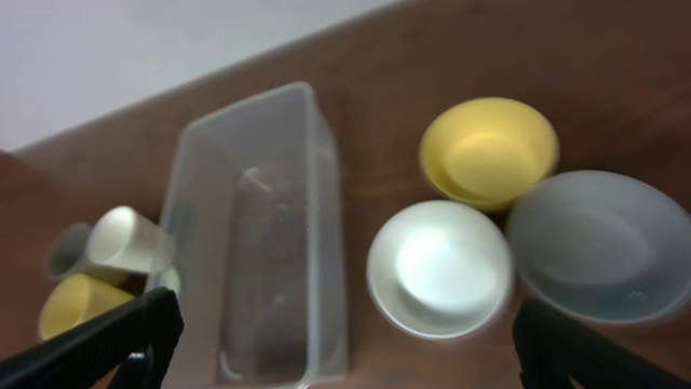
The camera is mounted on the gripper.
<question>In which direction and by how much should the end effector translate sideways to align with the container at (x=598, y=230)? Report lengths in centimeters. Format: JSON Positive means right.</question>
<answer>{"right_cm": 21.9}</answer>
<question>Sideways distance, fingertips to the bowl at (x=439, y=270)? Report lengths in centimeters. Format: JSON Positive means right.</question>
<answer>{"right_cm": 9.3}</answer>
<question>Estimate how much forward motion is left before the fingertips come level with the bowl at (x=439, y=270). Report lengths in centimeters. Format: JSON</question>
<answer>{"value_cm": 20.5}</answer>
